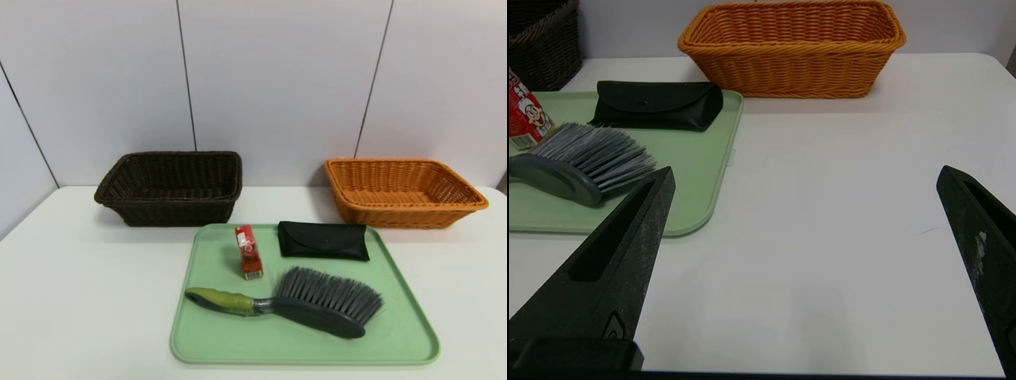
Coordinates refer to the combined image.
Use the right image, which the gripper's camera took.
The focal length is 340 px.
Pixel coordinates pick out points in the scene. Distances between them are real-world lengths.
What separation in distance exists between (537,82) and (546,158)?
264 mm

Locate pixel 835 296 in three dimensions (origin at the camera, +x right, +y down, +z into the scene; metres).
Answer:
(0.056, 0.082, 0.260)

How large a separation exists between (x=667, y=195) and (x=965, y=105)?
18.50 inches

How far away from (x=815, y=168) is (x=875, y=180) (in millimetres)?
65

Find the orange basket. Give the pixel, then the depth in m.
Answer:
(794, 51), 0.411 m

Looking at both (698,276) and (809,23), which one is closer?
(698,276)

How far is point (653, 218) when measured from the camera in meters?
0.100

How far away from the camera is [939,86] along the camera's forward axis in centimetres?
49.2

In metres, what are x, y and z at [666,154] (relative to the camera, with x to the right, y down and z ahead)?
(-0.113, -0.042, 0.409)

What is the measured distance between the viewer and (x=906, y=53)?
58.4 centimetres

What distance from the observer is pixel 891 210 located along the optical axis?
1.050 feet

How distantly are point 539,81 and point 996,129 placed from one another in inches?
25.31

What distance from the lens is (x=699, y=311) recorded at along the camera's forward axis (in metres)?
0.260

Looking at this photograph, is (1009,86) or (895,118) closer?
(895,118)

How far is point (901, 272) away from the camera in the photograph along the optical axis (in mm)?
271

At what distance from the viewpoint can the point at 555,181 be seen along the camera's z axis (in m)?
0.342

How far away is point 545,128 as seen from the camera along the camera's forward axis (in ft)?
1.456

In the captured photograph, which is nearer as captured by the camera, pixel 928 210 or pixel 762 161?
pixel 928 210
